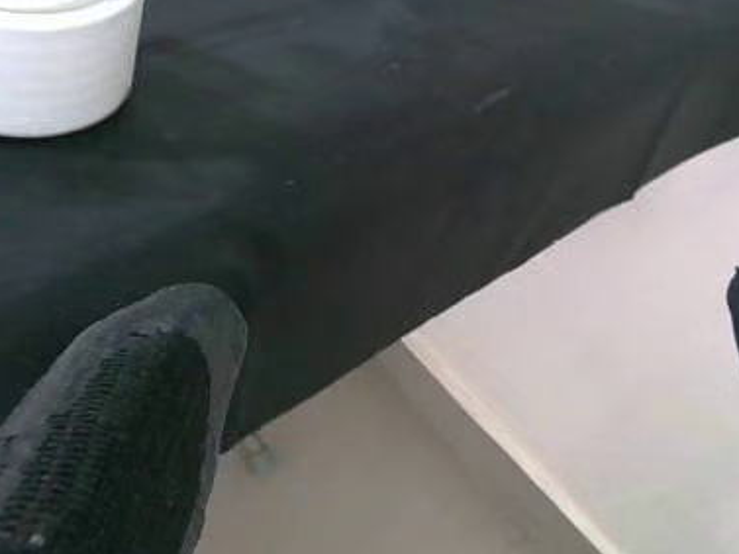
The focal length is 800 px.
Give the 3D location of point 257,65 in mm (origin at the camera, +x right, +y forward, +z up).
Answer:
(-43, 311, 82)

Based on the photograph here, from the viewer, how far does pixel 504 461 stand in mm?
1100

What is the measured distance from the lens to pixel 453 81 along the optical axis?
1.134 ft

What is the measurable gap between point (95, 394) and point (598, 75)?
0.383m

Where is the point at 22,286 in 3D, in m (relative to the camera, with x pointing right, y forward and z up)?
(-0.091, 0.220, -0.002)

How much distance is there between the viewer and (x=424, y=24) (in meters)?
0.366

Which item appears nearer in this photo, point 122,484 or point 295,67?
point 122,484

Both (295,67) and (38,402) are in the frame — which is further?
(295,67)

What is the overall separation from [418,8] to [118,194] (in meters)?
0.193

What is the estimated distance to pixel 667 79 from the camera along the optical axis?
45.2cm

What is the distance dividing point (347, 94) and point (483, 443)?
0.856 m

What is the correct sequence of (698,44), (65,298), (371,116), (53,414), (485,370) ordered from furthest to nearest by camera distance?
(485,370) → (698,44) → (371,116) → (65,298) → (53,414)

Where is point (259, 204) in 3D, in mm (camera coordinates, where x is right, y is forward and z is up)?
(-36, 272, 24)

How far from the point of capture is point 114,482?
71mm

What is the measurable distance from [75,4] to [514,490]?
3.213 feet

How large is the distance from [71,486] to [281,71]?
0.264 metres

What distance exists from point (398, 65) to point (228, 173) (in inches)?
4.27

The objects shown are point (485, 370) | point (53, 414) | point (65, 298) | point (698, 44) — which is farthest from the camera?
point (485, 370)

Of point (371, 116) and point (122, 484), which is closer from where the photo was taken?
point (122, 484)

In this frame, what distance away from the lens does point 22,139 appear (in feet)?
0.814

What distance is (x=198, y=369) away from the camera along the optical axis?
0.085 meters

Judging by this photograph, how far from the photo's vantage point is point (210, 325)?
0.302 feet

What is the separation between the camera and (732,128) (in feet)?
1.734
